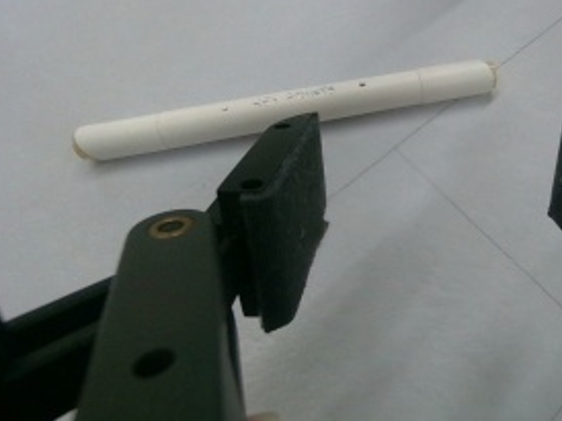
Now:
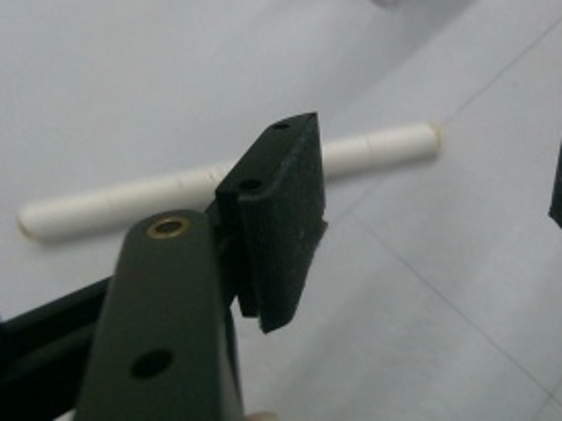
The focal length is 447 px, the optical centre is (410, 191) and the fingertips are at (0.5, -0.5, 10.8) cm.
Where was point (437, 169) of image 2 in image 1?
[493, 109]
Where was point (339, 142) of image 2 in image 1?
[390, 78]
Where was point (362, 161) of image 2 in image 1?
[412, 98]
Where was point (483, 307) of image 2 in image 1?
[536, 253]
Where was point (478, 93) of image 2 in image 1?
[540, 35]
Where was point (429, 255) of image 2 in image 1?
[479, 197]
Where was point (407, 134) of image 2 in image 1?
[462, 73]
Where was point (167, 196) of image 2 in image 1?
[214, 123]
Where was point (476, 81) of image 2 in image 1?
[538, 23]
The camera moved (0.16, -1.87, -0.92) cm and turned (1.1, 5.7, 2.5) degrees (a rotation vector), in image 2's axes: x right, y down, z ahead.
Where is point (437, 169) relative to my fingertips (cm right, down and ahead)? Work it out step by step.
In image 1: (493, 109)
Lens distortion: small
With the camera's turn undone = (493, 109) rotated by (-1.1, -5.7, -2.5) degrees = (444, 116)
Disparity in y = 116 - 169 = -53 px
Pixels from centre = 116 - 191 = -75 px
Depth = (focal length · move down - pixels from centre · move ahead) / disparity = (447 · (-1.87) - (-75) · (-0.92)) / (-53) = (-835.89 - 69) / (-53) = -904.89 / (-53) = 17.1 cm
Right of the camera = (x - centre x) · depth / focal length = (437 - 410) · 17.1 / 447 = 1.0 cm
Down from the camera = (y - centre y) · depth / focal length = (169 - 191) · 17.1 / 447 = -0.8 cm
From the fingertips = (right, down, depth) - fingertips = (1.0, -0.8, 17.1) - (0.5, -0.5, 10.8) = (0.5, -0.3, 6.3) cm
Between the fingers? no
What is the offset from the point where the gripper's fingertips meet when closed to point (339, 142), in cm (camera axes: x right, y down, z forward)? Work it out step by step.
In image 1: (390, 78)
Lens distortion: small
With the camera's turn undone = (390, 78) rotated by (-1.1, -5.7, -2.5) degrees = (341, 88)
Disparity in y = 88 - 142 = -54 px
Pixels from centre = 88 - 191 = -103 px
Depth = (focal length · move down - pixels from centre · move ahead) / disparity = (447 · (-1.87) - (-103) · (-0.92)) / (-54) = (-835.89 - 94.76) / (-54) = -930.65 / (-54) = 17.2 cm
Right of the camera = (x - centre x) · depth / focal length = (339 - 410) · 17.2 / 447 = -2.7 cm
Down from the camera = (y - centre y) · depth / focal length = (142 - 191) · 17.2 / 447 = -1.9 cm
From the fingertips = (right, down, depth) - fingertips = (-2.7, -1.9, 17.2) - (0.5, -0.5, 10.8) = (-3.2, -1.4, 6.4) cm
Between the fingers? no
